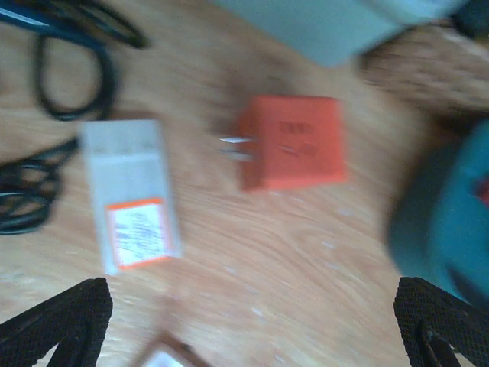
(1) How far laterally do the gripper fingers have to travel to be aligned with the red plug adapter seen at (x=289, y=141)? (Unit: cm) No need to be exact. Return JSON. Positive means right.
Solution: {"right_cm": 2}
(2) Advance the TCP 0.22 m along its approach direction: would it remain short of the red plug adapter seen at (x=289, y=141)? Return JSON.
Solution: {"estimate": false}
